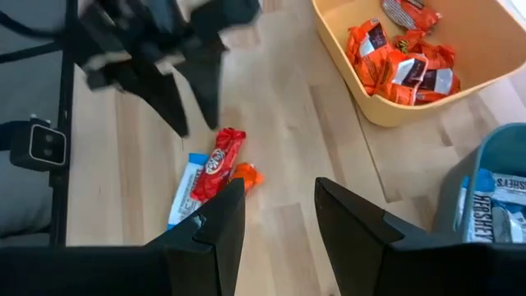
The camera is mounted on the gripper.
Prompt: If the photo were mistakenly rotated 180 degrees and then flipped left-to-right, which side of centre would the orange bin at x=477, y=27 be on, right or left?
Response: Right.

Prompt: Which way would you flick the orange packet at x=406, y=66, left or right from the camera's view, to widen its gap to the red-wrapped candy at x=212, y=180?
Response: Right.

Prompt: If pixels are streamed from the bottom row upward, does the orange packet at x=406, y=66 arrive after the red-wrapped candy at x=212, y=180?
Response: Yes.

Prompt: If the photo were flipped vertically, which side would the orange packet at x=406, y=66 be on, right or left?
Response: Right.

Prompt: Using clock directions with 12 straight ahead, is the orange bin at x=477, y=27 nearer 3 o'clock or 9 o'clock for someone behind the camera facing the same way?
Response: 3 o'clock.

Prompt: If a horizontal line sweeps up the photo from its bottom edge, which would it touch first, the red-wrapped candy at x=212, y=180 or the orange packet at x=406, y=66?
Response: The red-wrapped candy.

